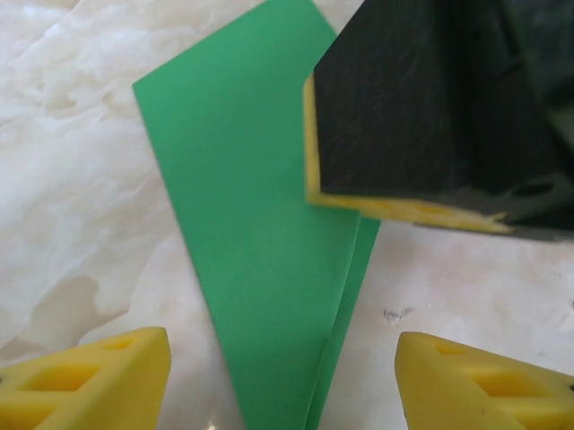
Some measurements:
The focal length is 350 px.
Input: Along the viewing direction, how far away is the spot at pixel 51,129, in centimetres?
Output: 16.7
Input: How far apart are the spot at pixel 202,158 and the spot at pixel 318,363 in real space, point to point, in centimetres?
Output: 10.2
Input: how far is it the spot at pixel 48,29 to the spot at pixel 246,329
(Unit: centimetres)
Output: 20.0
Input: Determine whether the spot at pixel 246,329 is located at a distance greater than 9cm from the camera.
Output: Yes
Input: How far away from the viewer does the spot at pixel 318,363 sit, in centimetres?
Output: 13.0
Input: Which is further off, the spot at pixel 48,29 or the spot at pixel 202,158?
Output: spot at pixel 48,29
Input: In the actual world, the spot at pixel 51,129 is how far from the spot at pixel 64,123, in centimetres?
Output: 0.6
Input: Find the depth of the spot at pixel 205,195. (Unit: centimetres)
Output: 15.5
